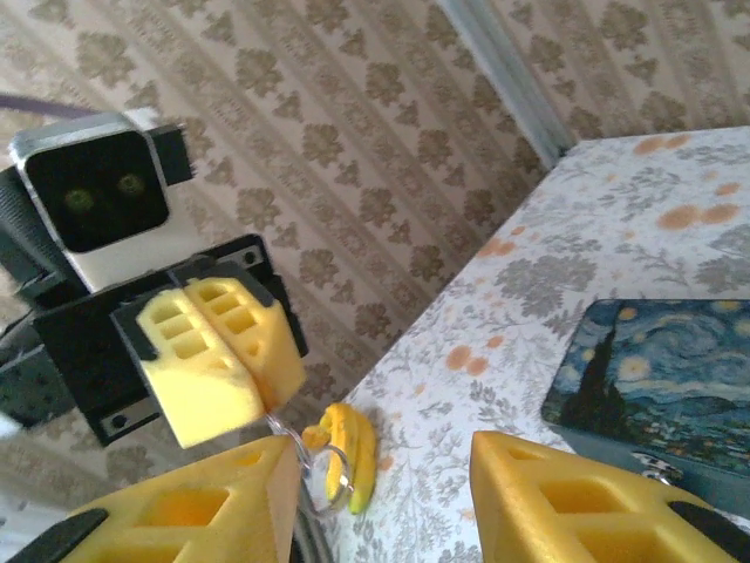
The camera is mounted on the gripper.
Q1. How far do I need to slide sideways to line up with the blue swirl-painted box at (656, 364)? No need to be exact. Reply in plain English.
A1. Probably 20 cm right.

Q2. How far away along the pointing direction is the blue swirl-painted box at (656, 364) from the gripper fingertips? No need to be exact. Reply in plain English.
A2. 20 cm from the fingertips.

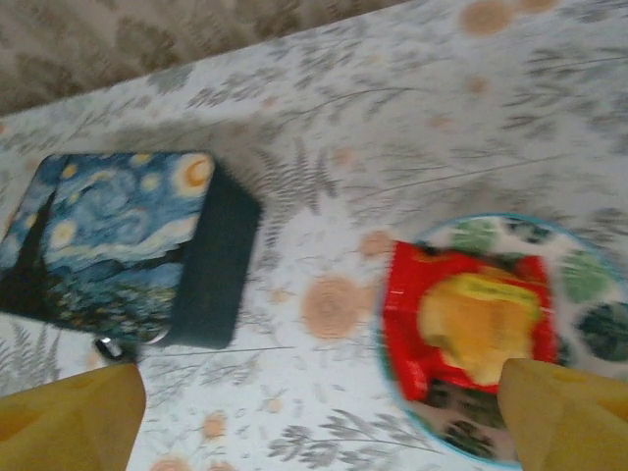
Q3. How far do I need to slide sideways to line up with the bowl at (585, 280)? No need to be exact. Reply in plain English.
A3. Probably 14 cm right.

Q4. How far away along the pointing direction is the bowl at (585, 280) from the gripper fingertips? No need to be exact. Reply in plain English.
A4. 9 cm from the fingertips.

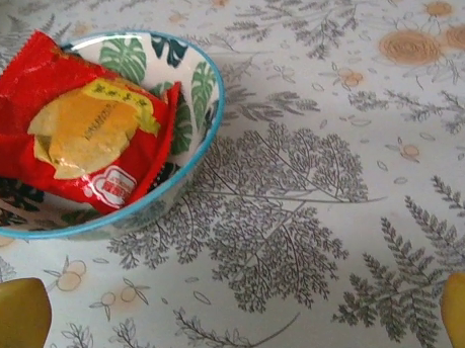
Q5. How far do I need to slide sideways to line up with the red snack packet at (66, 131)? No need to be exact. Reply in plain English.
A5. Probably 8 cm left.

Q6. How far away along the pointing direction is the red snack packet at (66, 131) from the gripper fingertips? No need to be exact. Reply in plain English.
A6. 10 cm from the fingertips.

